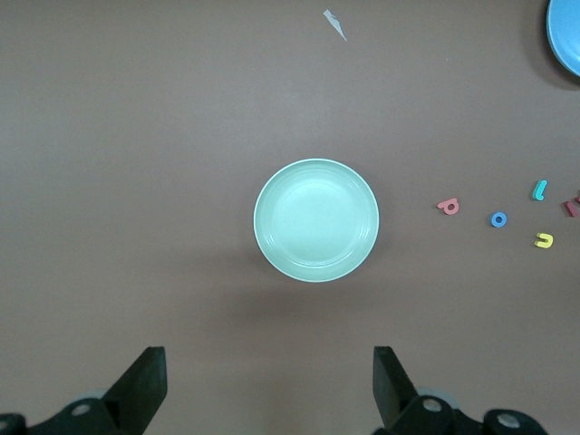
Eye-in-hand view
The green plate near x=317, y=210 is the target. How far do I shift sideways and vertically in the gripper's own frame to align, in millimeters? 50 millimeters right, 44 millimeters up.
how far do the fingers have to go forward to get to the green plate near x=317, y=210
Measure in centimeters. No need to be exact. 41 centimeters.
